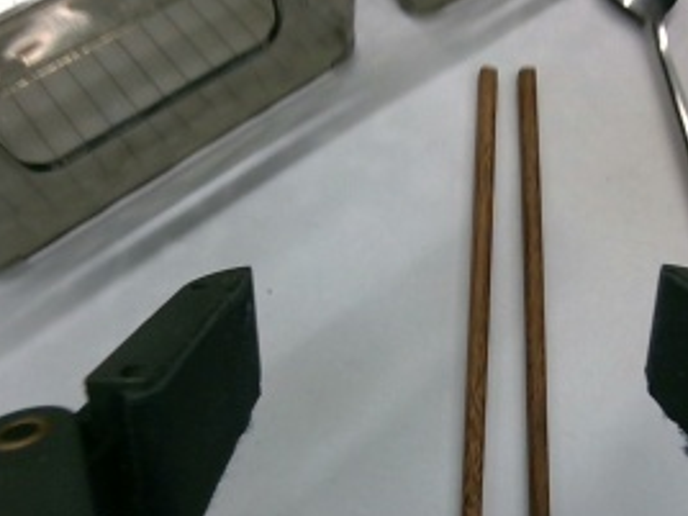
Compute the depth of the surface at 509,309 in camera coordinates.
Its depth is about 17.7 centimeters.
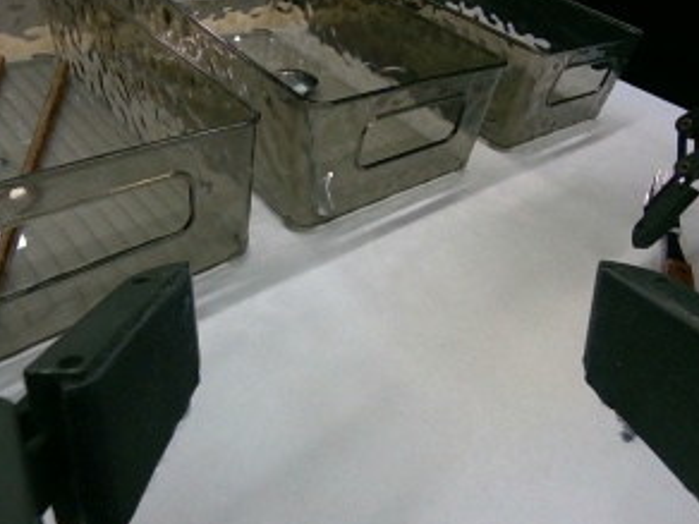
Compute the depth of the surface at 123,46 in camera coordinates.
Its depth is about 28.5 centimeters.
